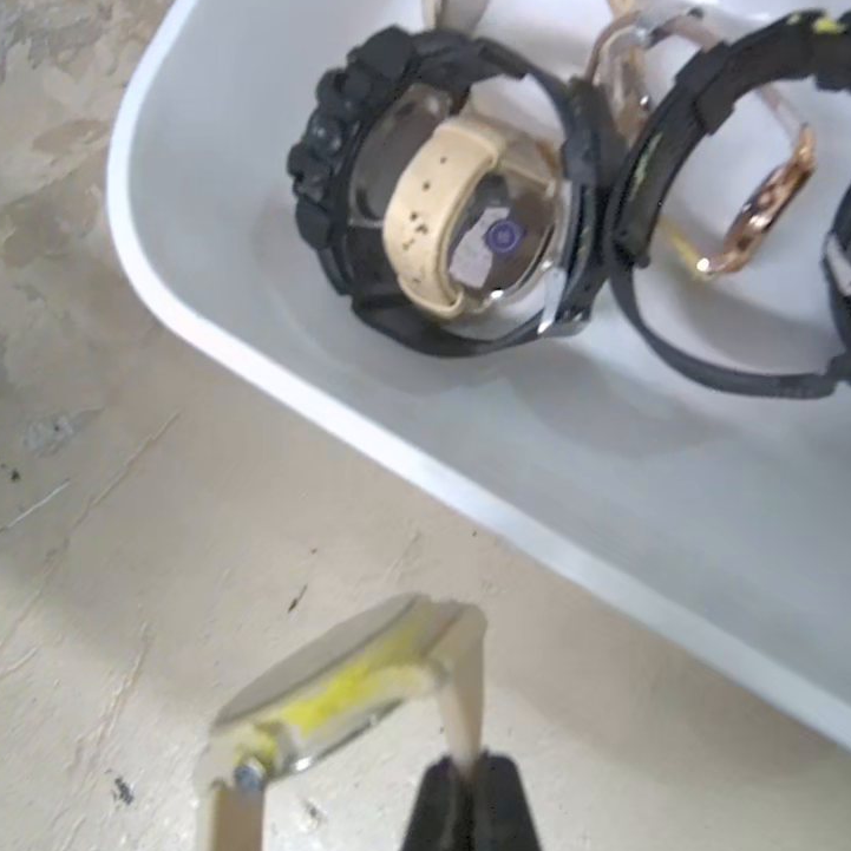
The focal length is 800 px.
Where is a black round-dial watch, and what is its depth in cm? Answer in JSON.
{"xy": [395, 92], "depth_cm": 19.4}
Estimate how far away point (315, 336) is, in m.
0.228
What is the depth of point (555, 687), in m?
0.199
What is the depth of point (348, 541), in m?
0.220
